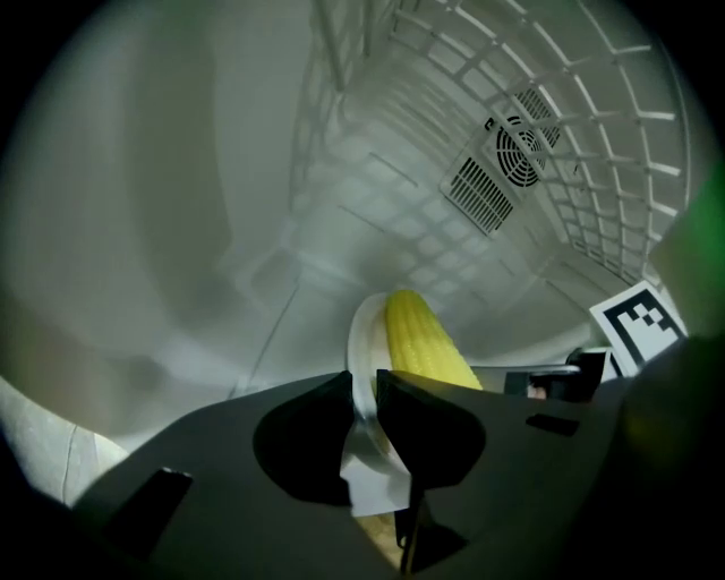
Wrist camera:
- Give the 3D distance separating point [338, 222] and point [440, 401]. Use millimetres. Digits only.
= 171
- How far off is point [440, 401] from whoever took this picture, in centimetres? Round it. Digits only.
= 6
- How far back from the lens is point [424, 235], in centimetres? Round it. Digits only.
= 18
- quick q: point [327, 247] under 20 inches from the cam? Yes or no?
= Yes
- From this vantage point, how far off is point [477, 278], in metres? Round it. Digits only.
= 0.21
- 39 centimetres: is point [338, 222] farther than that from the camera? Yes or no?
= No
